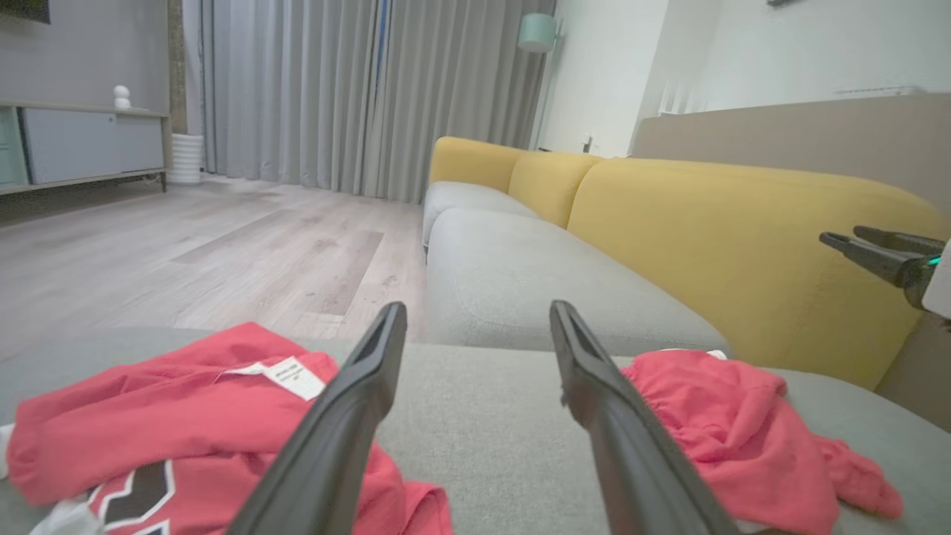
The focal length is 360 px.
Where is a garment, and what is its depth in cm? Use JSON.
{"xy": [712, 417], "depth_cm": 28.2}
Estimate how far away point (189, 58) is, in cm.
279.0
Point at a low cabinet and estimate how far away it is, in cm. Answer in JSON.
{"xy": [81, 141], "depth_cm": 159.9}
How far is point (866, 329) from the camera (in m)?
0.630
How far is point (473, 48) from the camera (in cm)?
316.6
